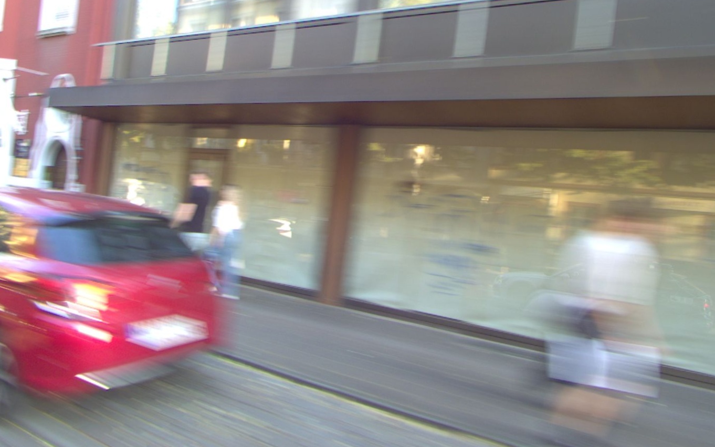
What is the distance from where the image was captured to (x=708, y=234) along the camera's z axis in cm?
589

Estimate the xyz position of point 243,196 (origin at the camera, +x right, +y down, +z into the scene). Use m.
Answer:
(-1.77, -0.41, 7.97)

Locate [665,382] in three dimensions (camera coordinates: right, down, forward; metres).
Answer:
(3.43, 1.70, 5.90)

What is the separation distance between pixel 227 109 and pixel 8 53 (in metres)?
8.90

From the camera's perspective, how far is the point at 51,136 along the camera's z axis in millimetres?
11952

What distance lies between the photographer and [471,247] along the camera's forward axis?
7.14m

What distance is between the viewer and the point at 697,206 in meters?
5.96

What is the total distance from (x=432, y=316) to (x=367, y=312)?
1.02 metres

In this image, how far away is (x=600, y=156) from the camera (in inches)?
254

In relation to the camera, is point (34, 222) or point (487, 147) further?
point (487, 147)

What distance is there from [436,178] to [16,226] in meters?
5.33

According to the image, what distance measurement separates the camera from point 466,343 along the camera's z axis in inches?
263

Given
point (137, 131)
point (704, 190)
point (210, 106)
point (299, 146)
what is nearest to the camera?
point (704, 190)

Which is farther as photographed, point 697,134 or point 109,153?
point 109,153

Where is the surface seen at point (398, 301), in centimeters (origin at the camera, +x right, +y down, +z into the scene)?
(59, 110, 761)

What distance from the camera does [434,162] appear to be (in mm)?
7472

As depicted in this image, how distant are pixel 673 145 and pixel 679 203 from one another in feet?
2.09

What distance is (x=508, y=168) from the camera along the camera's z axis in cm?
696

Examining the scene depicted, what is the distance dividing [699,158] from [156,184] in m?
8.95

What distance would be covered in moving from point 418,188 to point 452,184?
1.73 feet

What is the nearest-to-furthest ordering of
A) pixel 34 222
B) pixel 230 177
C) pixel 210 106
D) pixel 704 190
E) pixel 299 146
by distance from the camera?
pixel 34 222, pixel 704 190, pixel 210 106, pixel 299 146, pixel 230 177

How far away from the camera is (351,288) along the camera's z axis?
796 cm
